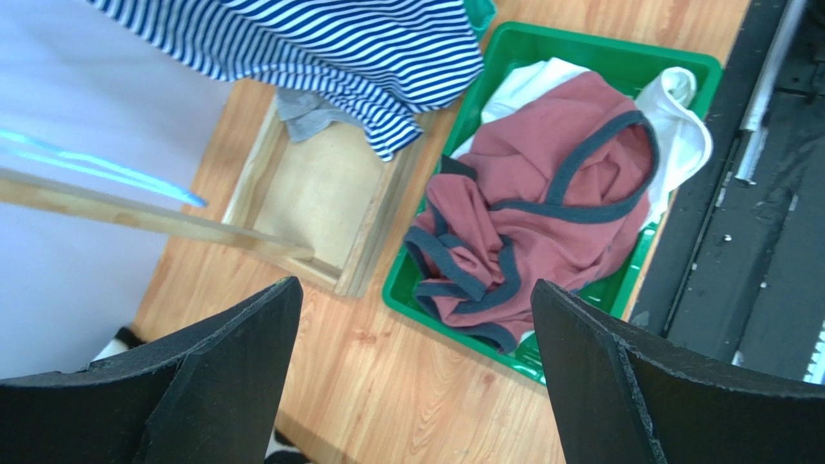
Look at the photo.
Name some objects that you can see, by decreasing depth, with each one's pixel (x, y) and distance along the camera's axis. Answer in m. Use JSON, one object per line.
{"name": "gray cloth", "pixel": [304, 113], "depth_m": 0.622}
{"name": "wooden box", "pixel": [329, 193], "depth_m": 0.616}
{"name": "green plastic tray", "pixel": [628, 67], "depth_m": 0.471}
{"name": "striped cloth", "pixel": [382, 63], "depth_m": 0.459}
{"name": "white cloth", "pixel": [685, 143], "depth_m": 0.401}
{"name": "maroon cloth", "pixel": [557, 195], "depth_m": 0.391}
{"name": "wooden bar", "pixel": [20, 189], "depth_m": 0.289}

